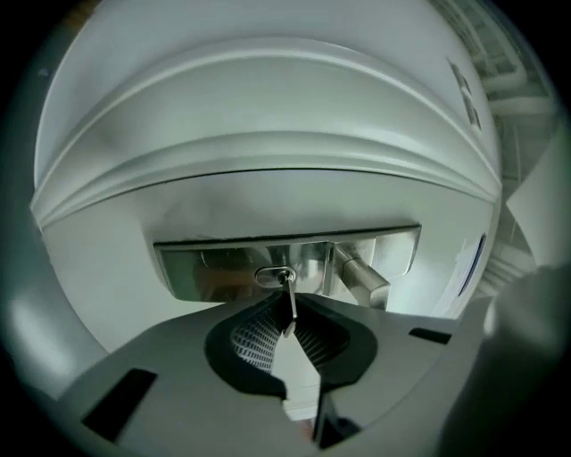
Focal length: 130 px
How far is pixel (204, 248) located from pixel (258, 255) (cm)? Roughly 4.9 centimeters
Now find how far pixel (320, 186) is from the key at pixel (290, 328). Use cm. Roughly 12.5 centimeters
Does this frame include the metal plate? Yes
